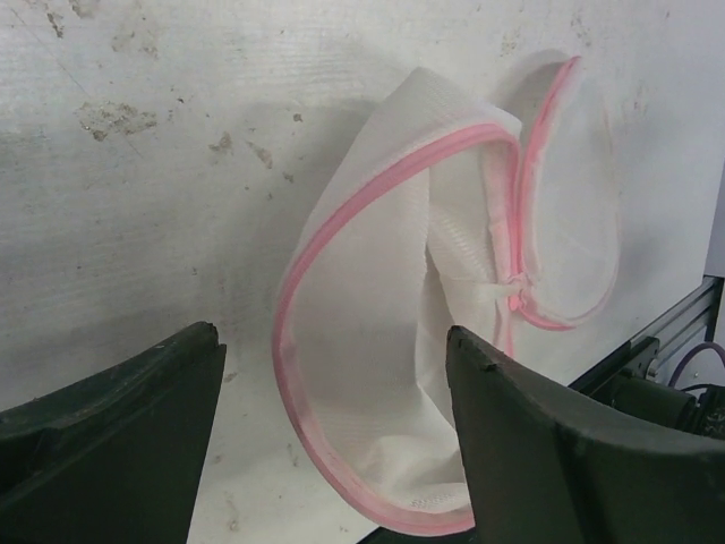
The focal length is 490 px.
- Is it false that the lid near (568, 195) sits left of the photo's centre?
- Yes
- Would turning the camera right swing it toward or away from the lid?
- Toward
